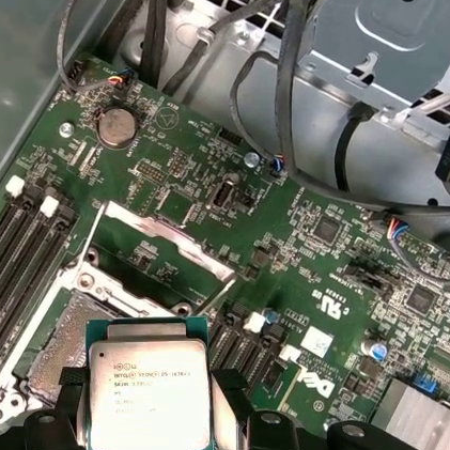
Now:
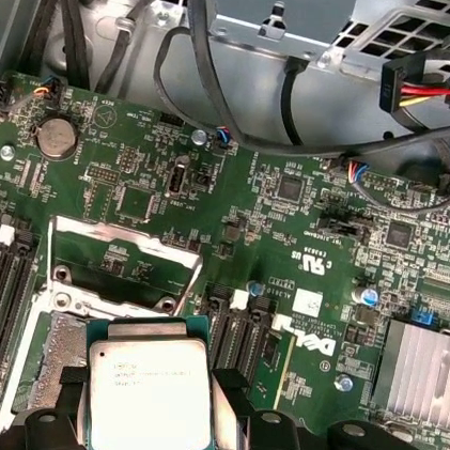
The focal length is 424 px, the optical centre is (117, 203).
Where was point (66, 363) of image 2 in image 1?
[74, 344]
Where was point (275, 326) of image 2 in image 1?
[283, 356]
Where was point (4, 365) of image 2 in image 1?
[16, 328]
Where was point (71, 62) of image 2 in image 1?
[145, 59]
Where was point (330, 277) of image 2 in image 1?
[345, 323]
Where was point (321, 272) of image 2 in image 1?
[336, 316]
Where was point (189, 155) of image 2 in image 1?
[239, 174]
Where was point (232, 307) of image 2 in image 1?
[246, 327]
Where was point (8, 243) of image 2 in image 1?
[48, 214]
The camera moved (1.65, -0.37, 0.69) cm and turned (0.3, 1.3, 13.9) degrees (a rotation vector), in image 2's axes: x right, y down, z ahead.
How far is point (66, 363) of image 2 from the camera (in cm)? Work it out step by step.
Match in image 1: (74, 344)
Lens distortion: small
Corrected for the turn = (74, 344) rotated by (-0.3, -1.3, -13.9) degrees = (100, 354)
Disparity in x = 100 - 66 = 34 px
Pixels from centre = 100 - 117 = -17 px
Depth = (focal length * move right - pixels from centre * move ahead) / disparity = (424 * 1.65 - (-17) * 0.69) / 34 = (699.6 - (-11.73)) / 34 = 711.33 / 34 = 20.9 cm
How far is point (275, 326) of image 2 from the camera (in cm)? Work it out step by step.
Match in image 1: (283, 356)
Lens distortion: small
Corrected for the turn = (283, 356) rotated by (-0.3, -1.3, -13.9) degrees = (304, 314)
Disparity in x = 304 - 275 = 29 px
Pixels from centre = 304 - 117 = 187 px
Depth = (focal length * move right - pixels from centre * move ahead) / disparity = (424 * 1.65 - 187 * 0.69) / 29 = (699.6 - 129.03) / 29 = 570.57 / 29 = 19.7 cm
